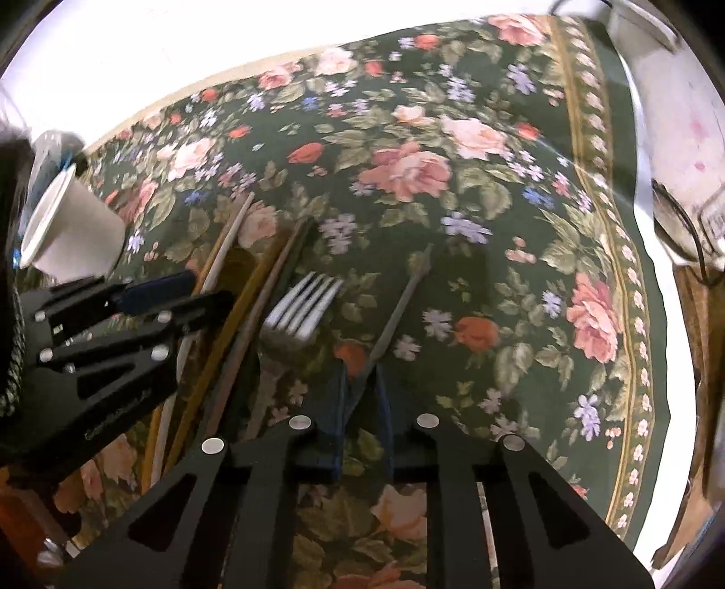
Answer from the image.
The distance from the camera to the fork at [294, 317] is 132mm.
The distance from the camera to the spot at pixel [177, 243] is 182mm.
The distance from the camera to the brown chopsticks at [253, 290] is 142mm.
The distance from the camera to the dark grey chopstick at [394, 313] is 135mm.
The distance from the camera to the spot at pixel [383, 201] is 164mm.
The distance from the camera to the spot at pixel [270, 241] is 167mm.
